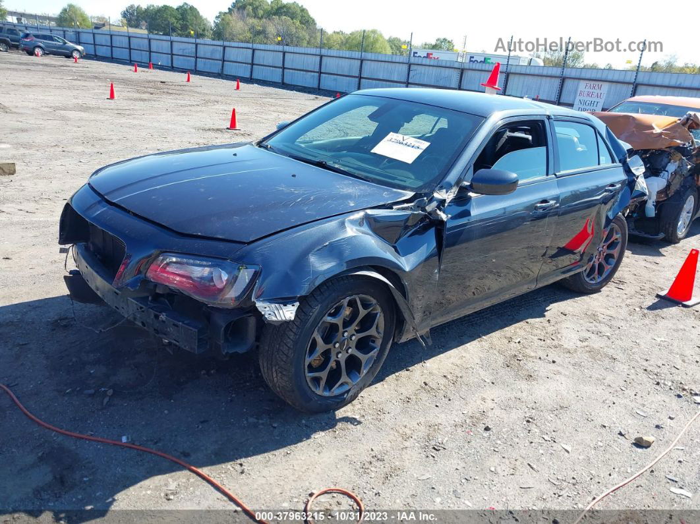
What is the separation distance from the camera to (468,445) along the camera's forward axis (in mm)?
3316

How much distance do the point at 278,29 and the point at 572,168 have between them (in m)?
69.5

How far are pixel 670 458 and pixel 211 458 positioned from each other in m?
2.67

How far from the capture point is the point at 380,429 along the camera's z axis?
11.0 feet

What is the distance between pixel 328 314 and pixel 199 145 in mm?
9227

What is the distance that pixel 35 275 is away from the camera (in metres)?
4.79

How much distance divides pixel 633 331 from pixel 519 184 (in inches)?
80.3

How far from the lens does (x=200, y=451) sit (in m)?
2.97

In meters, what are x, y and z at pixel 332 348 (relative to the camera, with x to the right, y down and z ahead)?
(-0.10, 0.49, 3.24)

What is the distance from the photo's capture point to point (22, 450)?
9.25ft

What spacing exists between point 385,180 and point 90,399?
2193 millimetres

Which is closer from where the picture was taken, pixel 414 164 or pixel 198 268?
pixel 198 268

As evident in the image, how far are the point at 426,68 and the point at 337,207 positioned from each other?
94.0 feet

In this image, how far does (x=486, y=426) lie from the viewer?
3.51 meters

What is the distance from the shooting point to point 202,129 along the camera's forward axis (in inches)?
535

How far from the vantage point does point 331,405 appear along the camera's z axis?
334 centimetres

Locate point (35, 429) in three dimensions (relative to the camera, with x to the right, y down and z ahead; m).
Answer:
(-1.64, 0.87, 2.98)

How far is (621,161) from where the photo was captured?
5504mm

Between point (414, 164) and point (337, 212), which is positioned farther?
point (414, 164)

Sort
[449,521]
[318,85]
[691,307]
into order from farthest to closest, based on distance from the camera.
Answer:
1. [318,85]
2. [691,307]
3. [449,521]

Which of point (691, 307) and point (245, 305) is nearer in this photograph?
point (245, 305)

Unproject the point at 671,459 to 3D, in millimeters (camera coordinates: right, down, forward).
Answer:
(1916, 1177, 3408)

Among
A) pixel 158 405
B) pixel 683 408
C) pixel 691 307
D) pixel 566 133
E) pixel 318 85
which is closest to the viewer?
pixel 158 405
